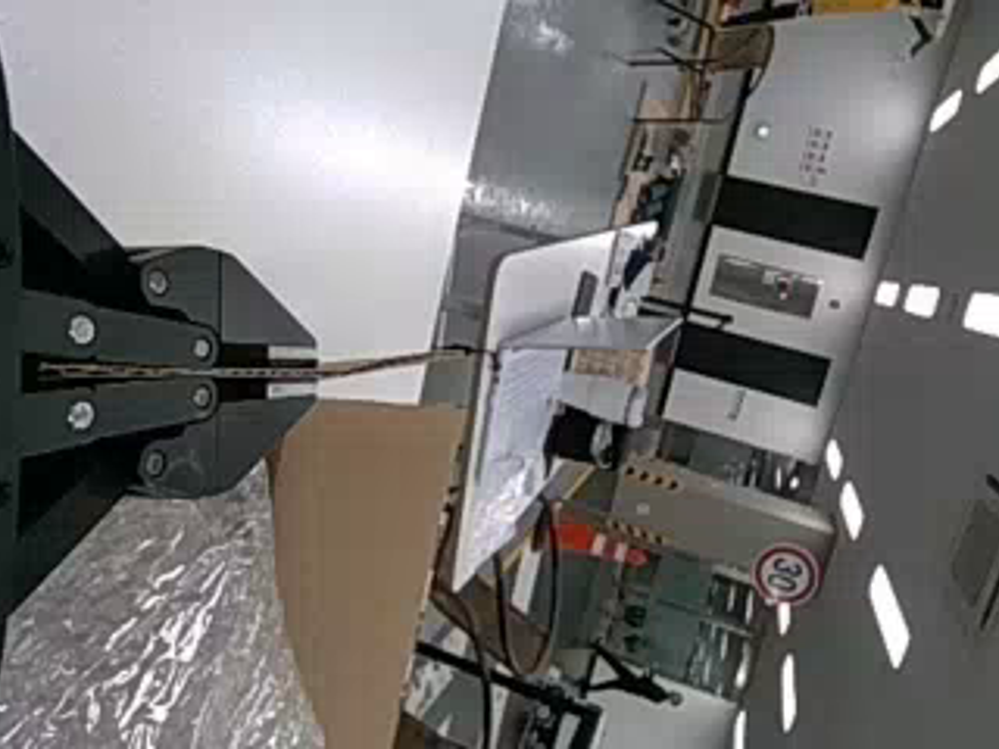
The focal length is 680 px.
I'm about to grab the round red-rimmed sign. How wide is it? 1.5ft
